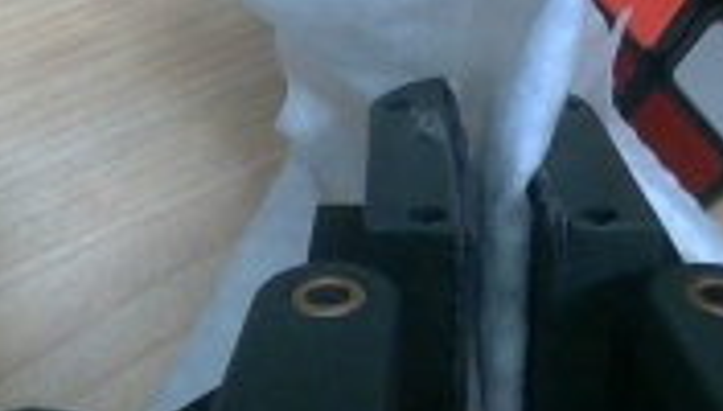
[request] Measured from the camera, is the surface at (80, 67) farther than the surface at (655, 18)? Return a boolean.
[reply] true
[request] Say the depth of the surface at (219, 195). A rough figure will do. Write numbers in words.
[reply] one hundred twenty-seven millimetres
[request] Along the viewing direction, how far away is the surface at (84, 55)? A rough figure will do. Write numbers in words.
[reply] one hundred thirty-three millimetres
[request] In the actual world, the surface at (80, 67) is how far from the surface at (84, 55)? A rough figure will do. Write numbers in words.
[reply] two millimetres
